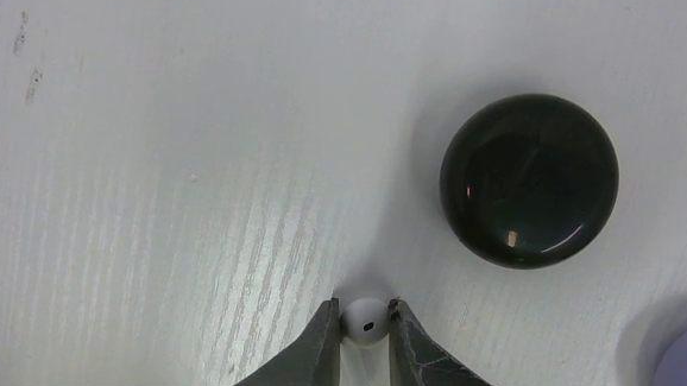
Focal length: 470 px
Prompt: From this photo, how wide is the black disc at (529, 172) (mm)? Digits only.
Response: 48

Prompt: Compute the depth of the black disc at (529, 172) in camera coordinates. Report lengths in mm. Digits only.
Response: 126

